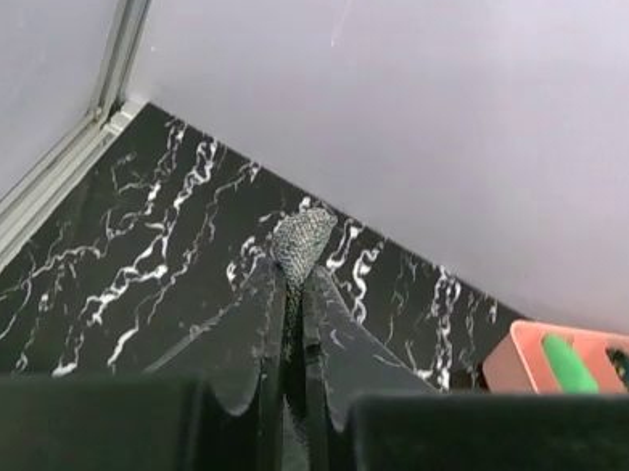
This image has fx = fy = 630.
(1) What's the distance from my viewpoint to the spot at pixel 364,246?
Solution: 90.1 cm.
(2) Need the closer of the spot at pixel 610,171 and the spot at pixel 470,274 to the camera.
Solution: The spot at pixel 610,171.
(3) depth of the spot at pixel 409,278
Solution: 90.4 cm.
